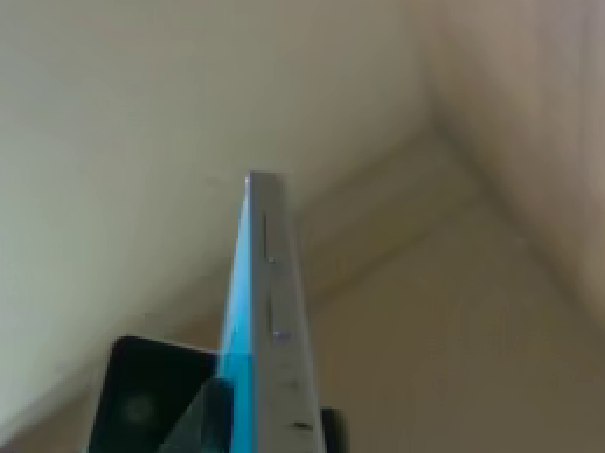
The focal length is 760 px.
### What depth would a depth sensor at the camera report for the spot at pixel (449, 59) in centimeters? Roughly is fine. Reply in plain English.
It's 71 centimetres away.

### How much distance separates the camera from the spot at pixel (536, 36) in centimeters? Roughly is fine. Reply in plain English.
Roughly 49 centimetres from the viewpoint.

### What depth would a depth sensor at the camera report for the spot at pixel (564, 134) in centimeters? Roughly is fine. Reply in plain English.
55 centimetres, roughly.

### Does the gap between the lens and the spot at pixel (92, 374) exceed 210 centimetres?
no

